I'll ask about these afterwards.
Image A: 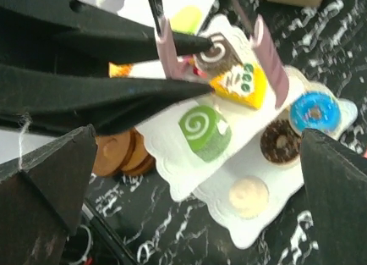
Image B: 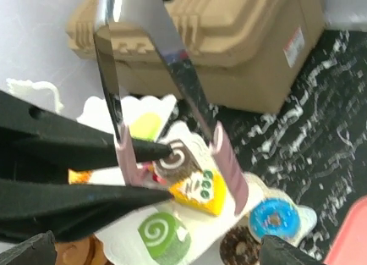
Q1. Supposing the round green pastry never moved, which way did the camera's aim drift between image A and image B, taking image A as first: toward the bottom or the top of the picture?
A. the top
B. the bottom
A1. A.

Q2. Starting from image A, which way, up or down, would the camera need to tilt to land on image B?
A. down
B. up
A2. B.

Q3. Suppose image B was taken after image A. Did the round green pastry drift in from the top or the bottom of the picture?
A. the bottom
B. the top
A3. B.

